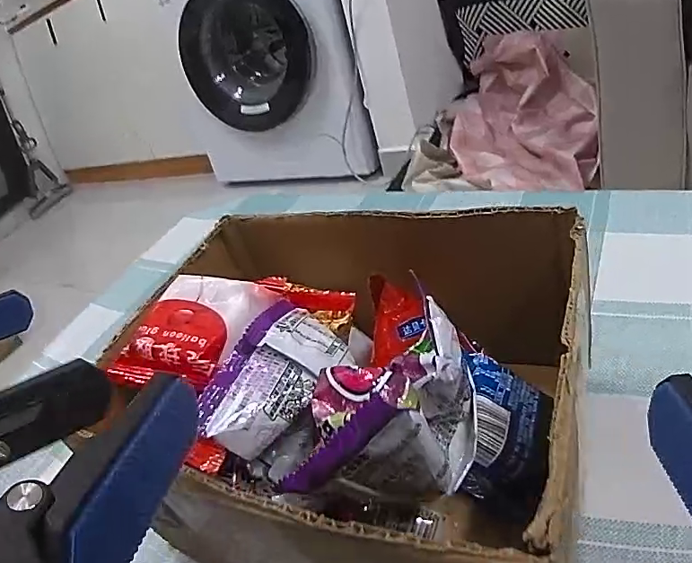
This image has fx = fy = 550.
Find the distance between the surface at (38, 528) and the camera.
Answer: Approximately 6.7 cm
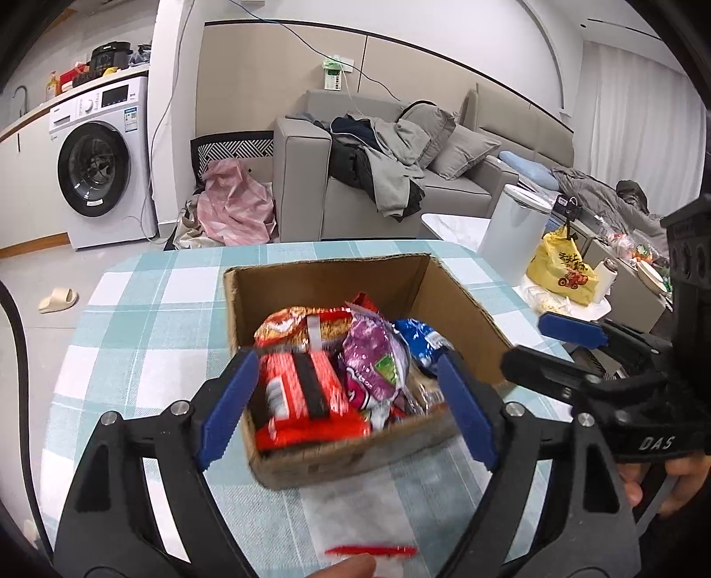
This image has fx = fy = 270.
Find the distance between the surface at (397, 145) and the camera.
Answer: Approximately 122.4 cm
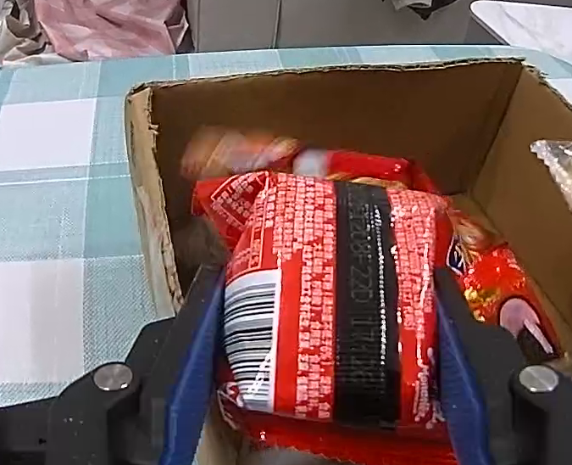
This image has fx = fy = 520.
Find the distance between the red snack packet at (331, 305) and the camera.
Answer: Approximately 10.1 cm
